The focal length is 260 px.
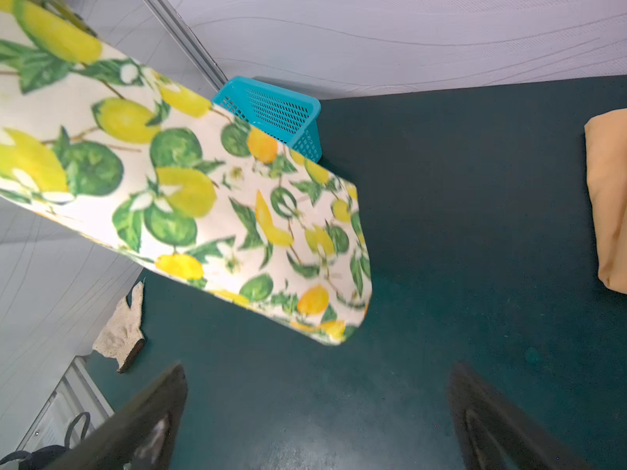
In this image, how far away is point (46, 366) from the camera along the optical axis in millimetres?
568

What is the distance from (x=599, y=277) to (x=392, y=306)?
0.214 m

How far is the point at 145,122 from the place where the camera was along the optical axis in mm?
135

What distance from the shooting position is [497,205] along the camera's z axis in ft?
1.169

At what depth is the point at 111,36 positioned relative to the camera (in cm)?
53.7

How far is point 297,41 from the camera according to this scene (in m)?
0.546

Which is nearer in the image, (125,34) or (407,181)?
(407,181)

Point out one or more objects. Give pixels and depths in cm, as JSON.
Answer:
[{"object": "teal basket", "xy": [279, 110], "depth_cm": 56.2}]

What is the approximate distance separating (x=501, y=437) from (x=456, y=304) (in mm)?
289

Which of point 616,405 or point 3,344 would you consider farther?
point 3,344

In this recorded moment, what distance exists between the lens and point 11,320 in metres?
0.510

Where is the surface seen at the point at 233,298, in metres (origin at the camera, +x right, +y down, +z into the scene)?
(-0.045, 0.034, 0.150)

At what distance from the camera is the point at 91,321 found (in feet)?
2.011

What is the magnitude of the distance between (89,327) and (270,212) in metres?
0.695

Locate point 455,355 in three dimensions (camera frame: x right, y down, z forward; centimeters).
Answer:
(16.3, 13.0, 30.7)

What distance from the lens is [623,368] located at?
0.814 feet

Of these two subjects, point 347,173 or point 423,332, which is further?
point 347,173

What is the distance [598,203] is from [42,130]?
1.575 feet
